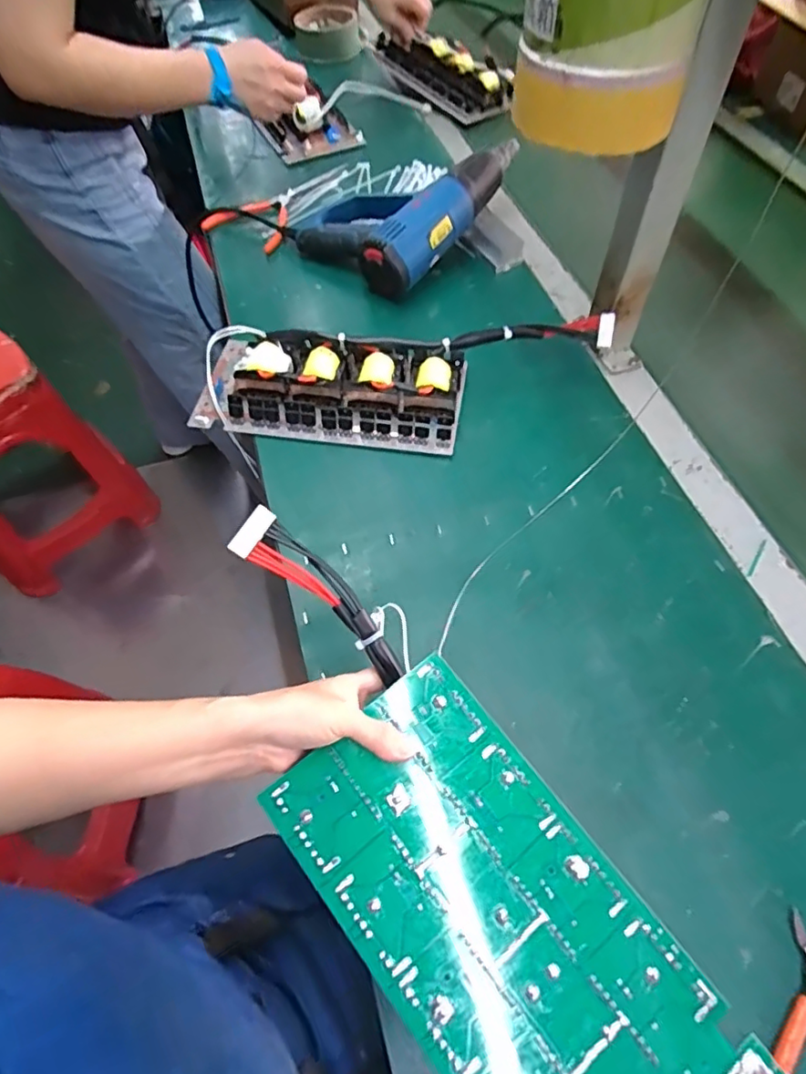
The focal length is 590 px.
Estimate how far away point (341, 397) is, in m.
0.61
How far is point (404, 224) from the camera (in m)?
0.75
